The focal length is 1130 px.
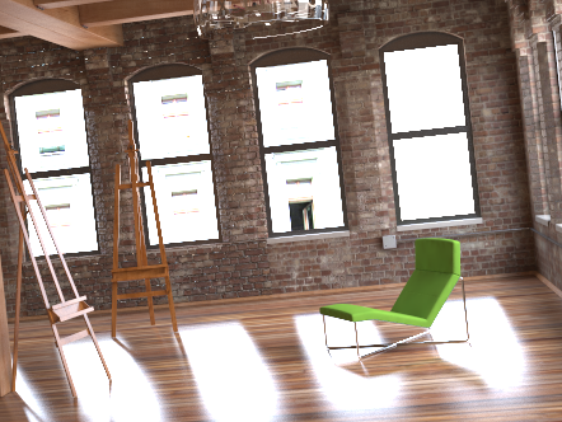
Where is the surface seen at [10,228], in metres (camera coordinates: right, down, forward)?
(-3.22, 0.20, 13.30)

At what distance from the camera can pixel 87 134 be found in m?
13.3

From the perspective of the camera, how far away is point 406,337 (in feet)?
30.4

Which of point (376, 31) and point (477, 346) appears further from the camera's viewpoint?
point (376, 31)

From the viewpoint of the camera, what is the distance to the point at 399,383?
293 inches

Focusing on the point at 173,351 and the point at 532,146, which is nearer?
the point at 173,351

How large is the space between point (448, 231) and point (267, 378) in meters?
5.19

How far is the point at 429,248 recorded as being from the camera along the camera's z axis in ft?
29.8

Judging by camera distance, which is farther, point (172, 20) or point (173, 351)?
point (172, 20)

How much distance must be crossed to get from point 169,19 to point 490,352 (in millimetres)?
6354

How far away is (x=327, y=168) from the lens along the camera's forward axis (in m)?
13.0

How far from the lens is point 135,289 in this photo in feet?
43.2

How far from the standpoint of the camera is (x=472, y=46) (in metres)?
12.6

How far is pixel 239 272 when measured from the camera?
42.8 ft

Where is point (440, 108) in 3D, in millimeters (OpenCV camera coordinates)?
(1813, -1169, 12907)

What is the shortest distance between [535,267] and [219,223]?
143 inches

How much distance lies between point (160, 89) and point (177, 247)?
1869 mm

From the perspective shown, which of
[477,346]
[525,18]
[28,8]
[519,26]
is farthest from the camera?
[519,26]

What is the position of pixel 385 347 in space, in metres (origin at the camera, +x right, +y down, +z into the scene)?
(0.81, 1.06, 8.79)

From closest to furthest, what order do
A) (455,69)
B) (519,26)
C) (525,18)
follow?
(525,18)
(519,26)
(455,69)

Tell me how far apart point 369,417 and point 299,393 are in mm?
963

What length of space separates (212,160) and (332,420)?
6895 millimetres

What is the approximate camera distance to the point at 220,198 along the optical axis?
1307 cm
